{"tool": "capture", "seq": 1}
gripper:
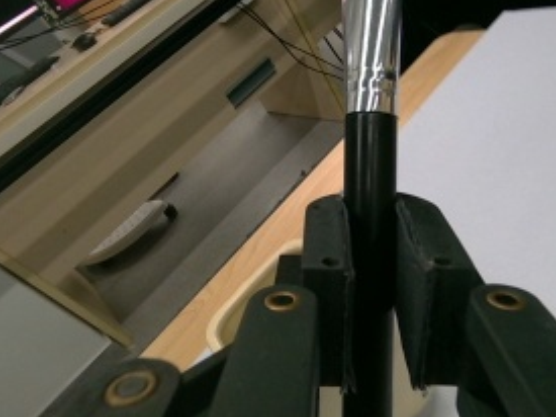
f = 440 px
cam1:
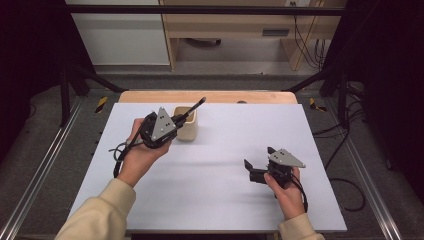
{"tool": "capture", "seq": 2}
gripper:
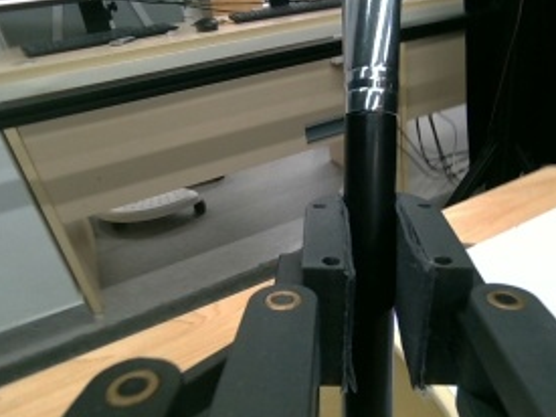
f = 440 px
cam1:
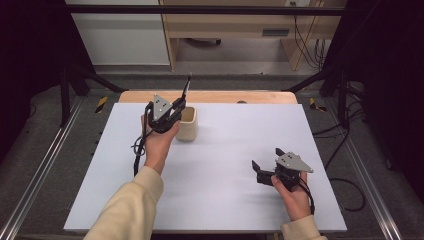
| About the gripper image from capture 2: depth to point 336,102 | 149.2cm |
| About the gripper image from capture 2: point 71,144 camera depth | 124.3cm |
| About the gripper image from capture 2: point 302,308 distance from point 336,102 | 148.7cm |
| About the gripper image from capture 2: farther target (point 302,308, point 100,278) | point 100,278 |
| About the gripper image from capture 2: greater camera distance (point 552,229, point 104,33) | point 104,33 |
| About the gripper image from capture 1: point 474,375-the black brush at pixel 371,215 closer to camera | point 474,375 |
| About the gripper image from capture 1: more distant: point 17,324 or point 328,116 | point 328,116 |
